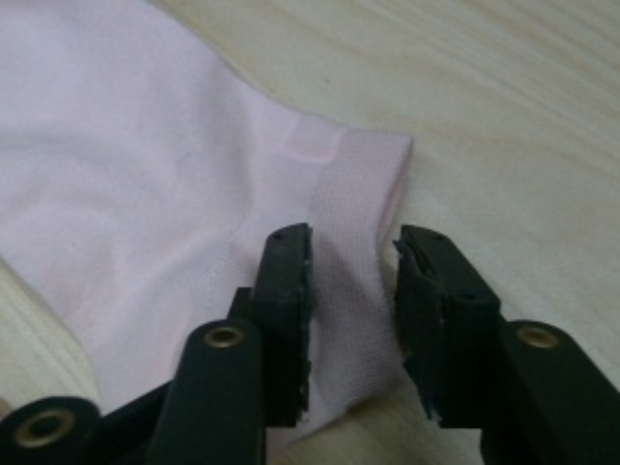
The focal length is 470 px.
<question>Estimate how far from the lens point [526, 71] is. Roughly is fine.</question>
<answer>5 inches</answer>
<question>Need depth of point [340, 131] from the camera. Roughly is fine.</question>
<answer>4 inches</answer>
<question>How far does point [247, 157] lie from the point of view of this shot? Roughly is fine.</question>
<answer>4 inches</answer>
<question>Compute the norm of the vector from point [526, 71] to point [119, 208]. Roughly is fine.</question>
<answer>5 inches</answer>
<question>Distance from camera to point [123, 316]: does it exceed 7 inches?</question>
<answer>No</answer>
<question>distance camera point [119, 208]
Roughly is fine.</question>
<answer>4 inches</answer>
